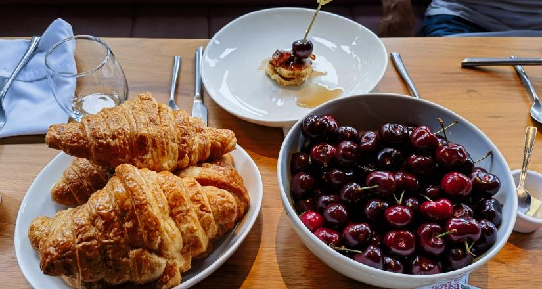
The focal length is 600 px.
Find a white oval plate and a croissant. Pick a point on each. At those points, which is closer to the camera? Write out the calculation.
White oval plate: pixel (280, 33), depth ≈ 77.5 cm
Croissant: pixel (141, 137), depth ≈ 50.7 cm
Comparison: 50.7 < 77.5
Closer to the camera: croissant
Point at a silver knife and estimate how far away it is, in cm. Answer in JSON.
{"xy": [198, 90], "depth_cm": 67.8}
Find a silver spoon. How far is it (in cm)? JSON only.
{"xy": [523, 170], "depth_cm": 57.2}
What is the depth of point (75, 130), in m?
0.50
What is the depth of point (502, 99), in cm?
69.3
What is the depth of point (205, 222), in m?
0.49
